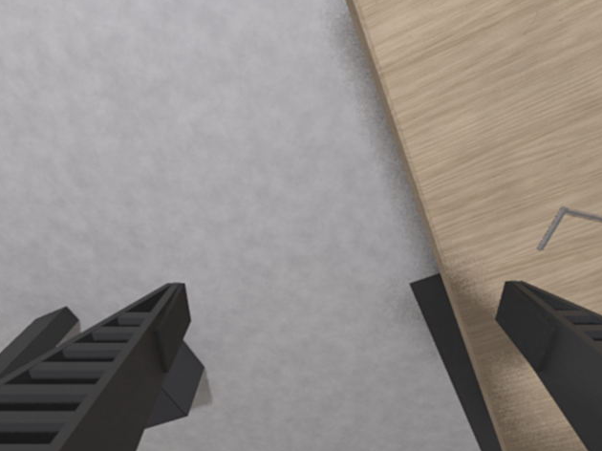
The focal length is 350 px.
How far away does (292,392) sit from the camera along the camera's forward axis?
60.34 inches

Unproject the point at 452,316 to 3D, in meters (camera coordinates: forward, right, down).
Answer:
(1.055, 0.456, 0.275)

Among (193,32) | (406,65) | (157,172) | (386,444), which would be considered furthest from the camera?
(386,444)

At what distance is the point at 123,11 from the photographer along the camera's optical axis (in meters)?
0.913

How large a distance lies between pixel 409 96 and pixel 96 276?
1400 millimetres

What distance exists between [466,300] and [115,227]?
4.016 ft

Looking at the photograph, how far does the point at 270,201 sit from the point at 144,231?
1.496ft

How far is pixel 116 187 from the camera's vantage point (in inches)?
44.52

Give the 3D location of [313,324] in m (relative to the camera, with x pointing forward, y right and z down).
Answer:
(1.361, 0.050, 0.385)

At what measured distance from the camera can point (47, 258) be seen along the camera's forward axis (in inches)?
49.55

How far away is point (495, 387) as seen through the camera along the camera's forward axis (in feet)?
0.858

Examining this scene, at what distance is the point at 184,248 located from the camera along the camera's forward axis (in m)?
1.226

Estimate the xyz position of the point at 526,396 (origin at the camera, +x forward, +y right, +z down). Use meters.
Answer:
(0.265, 0.171, 0.129)

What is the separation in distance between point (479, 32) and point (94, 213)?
4.200ft

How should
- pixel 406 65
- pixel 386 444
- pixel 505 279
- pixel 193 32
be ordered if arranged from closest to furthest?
pixel 406 65 < pixel 505 279 < pixel 193 32 < pixel 386 444

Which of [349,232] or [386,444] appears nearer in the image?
[349,232]

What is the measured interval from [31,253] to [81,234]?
0.733ft

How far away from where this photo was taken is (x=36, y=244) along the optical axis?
1.233 meters

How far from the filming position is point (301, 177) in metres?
1.099

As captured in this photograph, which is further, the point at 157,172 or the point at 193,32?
the point at 157,172

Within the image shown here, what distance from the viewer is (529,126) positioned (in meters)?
0.179

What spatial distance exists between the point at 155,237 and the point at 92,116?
16.64 inches
